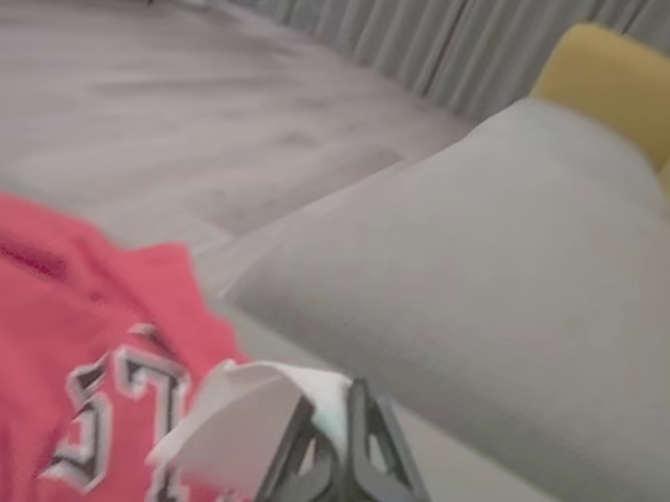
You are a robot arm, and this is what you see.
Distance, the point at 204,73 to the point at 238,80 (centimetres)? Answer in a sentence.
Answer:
The point at 204,73 and the point at 238,80 sit about 14.8 centimetres from each other.
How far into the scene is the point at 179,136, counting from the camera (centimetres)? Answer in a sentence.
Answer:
From the viewpoint of this photo, the point at 179,136 is 165.2 centimetres away.
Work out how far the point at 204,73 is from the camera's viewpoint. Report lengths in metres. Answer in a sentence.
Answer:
Measured from the camera, the point at 204,73 is 2.283 metres away.
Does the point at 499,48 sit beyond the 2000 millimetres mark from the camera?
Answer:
Yes
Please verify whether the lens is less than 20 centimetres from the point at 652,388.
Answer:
No
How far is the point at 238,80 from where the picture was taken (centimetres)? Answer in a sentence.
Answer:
The point at 238,80 is at a depth of 238.2 centimetres.
